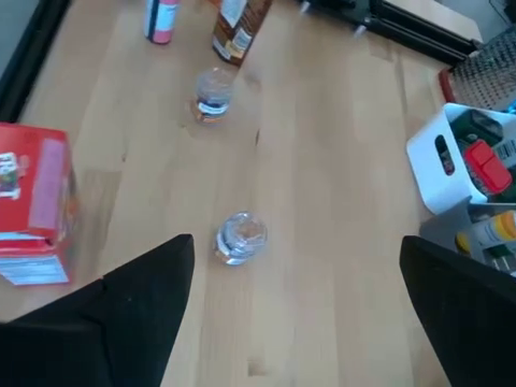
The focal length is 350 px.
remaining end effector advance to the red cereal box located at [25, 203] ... 2.9 inches
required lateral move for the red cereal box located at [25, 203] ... Left
